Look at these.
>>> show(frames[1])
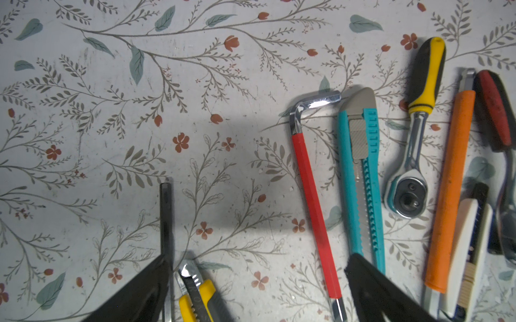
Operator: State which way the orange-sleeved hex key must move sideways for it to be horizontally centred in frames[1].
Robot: Left
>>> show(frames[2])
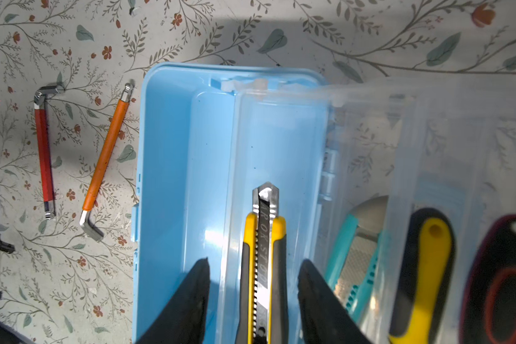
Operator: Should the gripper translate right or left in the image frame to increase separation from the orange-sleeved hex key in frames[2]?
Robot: Right
